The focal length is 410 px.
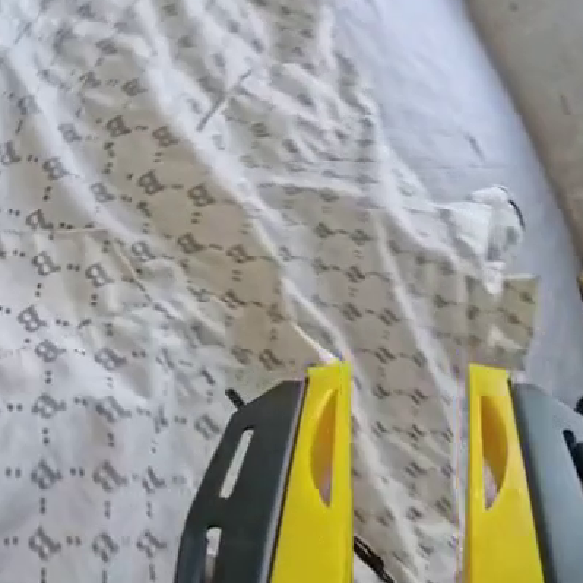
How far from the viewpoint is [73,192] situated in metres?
0.195

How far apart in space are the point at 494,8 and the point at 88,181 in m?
2.034

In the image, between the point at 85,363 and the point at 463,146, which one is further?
the point at 463,146

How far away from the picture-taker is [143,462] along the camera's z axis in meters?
0.179

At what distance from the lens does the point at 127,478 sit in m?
0.172

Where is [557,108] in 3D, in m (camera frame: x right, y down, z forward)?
(1.087, -0.859, 1.465)

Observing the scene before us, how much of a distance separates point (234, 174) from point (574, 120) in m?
1.823

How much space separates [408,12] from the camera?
82.5 centimetres

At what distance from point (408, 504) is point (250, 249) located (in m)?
0.207

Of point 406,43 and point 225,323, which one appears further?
point 406,43

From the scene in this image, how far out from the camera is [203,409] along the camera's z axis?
20.8 cm

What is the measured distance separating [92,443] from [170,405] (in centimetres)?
4.3

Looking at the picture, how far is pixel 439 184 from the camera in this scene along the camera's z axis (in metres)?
0.571

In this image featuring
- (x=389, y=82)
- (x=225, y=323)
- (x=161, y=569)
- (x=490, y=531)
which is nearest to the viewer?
(x=490, y=531)

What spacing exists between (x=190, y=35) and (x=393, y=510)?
38.0cm

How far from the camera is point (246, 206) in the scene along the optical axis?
25.5cm

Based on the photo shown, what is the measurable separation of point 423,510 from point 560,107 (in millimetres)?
1866

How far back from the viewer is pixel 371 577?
0.222m

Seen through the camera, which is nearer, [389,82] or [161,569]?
[161,569]

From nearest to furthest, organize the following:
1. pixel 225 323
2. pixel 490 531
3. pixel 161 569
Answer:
pixel 490 531 → pixel 161 569 → pixel 225 323

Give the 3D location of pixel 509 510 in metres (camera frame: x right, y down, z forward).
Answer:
(0.038, 0.040, 0.060)

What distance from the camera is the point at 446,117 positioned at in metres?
0.729

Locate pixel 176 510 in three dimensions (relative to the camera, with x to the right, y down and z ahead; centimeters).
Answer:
(-6.1, 10.0, 17.9)
